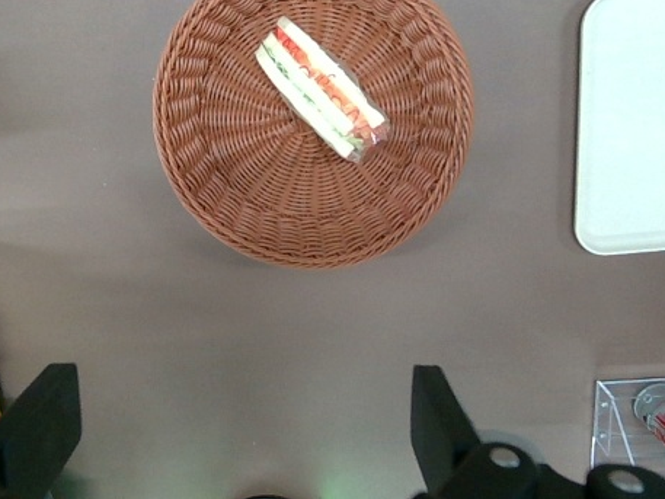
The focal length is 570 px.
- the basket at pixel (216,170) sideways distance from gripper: 2.5 inches to the left
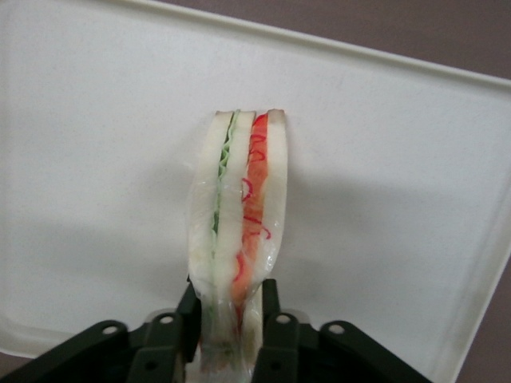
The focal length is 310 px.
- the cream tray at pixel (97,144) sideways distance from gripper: 3.9 inches to the left
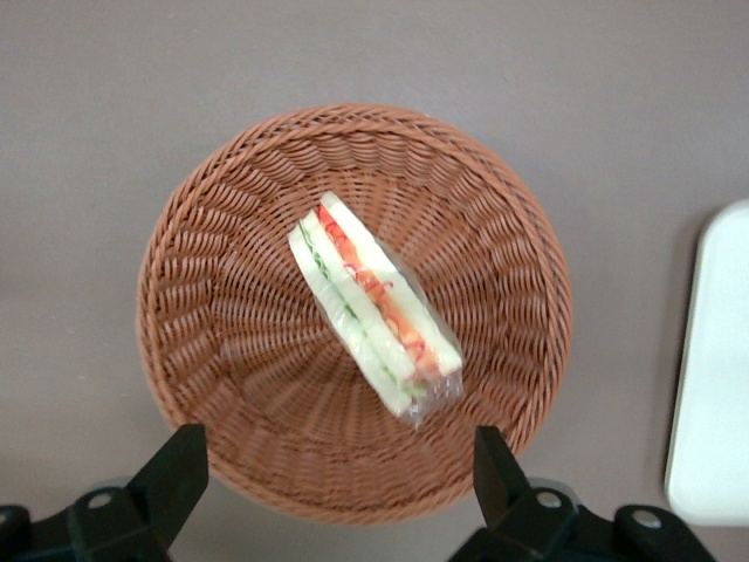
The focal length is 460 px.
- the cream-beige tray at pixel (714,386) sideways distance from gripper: 11.4 inches to the right
